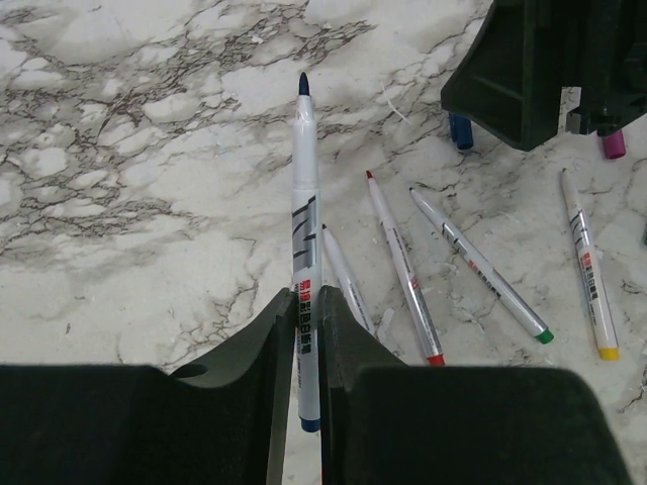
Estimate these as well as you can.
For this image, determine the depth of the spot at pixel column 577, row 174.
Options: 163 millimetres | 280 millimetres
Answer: 280 millimetres
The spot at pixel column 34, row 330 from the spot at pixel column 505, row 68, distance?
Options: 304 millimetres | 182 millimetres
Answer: 304 millimetres
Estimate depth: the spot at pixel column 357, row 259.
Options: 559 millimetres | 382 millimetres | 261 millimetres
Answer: 261 millimetres
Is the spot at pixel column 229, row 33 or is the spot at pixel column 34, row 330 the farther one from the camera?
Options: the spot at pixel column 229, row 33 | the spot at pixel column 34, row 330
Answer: the spot at pixel column 229, row 33
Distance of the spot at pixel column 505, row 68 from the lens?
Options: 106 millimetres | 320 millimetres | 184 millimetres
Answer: 184 millimetres
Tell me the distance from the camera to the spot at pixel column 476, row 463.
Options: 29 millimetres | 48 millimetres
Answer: 29 millimetres
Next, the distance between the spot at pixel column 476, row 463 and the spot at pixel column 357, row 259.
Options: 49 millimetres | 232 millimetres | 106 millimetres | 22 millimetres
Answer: 232 millimetres
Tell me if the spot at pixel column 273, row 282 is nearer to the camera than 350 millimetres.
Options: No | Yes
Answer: Yes
